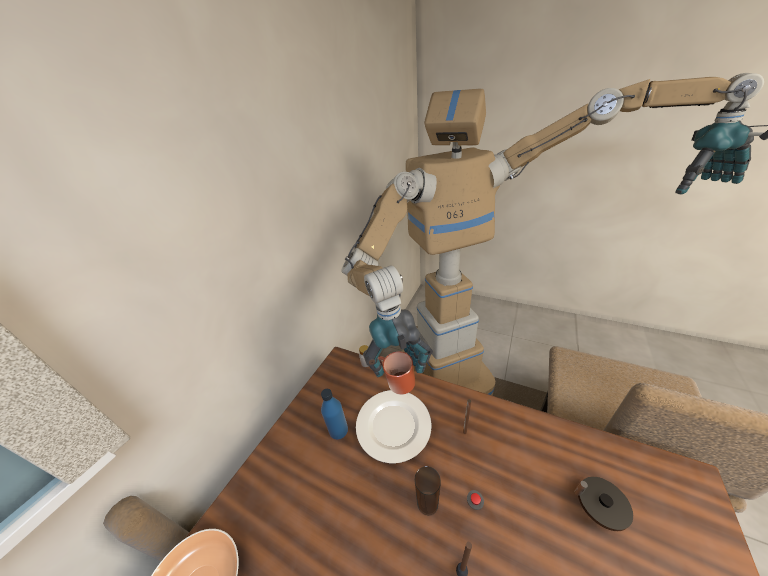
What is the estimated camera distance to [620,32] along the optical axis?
150.4 centimetres

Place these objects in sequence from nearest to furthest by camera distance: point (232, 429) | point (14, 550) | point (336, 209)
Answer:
1. point (14, 550)
2. point (232, 429)
3. point (336, 209)

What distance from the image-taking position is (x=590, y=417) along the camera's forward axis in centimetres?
124.2

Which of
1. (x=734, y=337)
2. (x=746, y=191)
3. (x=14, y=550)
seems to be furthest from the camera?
(x=734, y=337)

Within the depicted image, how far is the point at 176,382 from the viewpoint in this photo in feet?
2.871

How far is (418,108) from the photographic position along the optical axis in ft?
6.897

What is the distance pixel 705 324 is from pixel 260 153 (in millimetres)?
3016

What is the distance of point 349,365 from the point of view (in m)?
1.252

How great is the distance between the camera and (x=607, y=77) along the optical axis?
161.4 centimetres

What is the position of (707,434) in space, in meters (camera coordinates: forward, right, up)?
(0.881, 0.976, -0.442)

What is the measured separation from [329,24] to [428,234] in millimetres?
927

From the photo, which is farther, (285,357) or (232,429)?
(285,357)

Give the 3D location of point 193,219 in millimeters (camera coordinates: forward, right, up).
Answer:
(832, -542, 195)

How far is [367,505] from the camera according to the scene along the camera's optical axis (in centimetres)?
83.4

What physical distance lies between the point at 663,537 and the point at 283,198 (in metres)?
1.499

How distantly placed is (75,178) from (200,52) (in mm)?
454

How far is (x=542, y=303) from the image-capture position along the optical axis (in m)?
2.539

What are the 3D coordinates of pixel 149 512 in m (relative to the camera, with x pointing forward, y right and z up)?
(0.791, -0.635, -0.608)

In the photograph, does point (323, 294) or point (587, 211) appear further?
point (587, 211)

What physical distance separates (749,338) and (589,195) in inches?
59.29

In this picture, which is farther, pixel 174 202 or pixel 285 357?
pixel 285 357

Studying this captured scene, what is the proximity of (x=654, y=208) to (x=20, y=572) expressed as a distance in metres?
2.997

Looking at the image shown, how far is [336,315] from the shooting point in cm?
162.9
